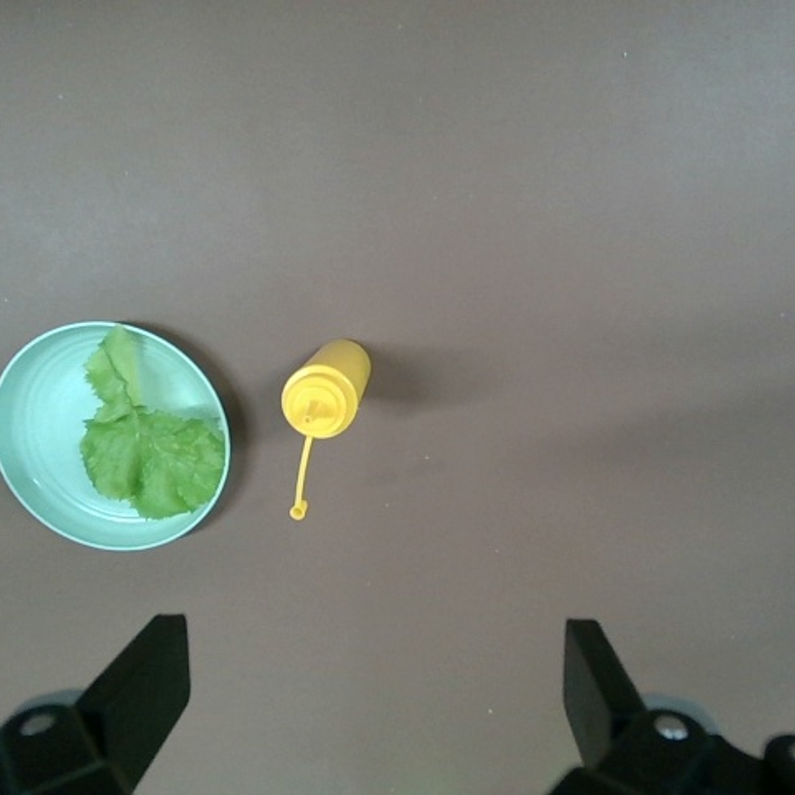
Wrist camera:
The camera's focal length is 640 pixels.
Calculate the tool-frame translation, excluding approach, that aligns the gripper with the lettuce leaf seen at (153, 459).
left by 217 mm, down by 35 mm
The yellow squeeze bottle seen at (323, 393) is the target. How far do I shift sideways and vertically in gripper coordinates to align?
left by 49 mm, up by 37 mm
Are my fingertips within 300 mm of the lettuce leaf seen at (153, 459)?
no
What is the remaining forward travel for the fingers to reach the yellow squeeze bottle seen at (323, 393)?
roughly 238 mm
